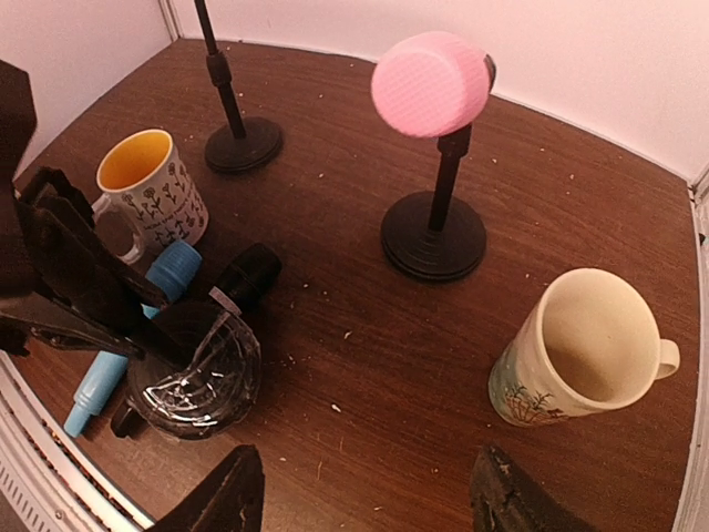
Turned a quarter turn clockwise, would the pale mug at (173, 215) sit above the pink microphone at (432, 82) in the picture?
yes
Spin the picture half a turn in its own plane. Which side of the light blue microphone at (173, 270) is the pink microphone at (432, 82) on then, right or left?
left
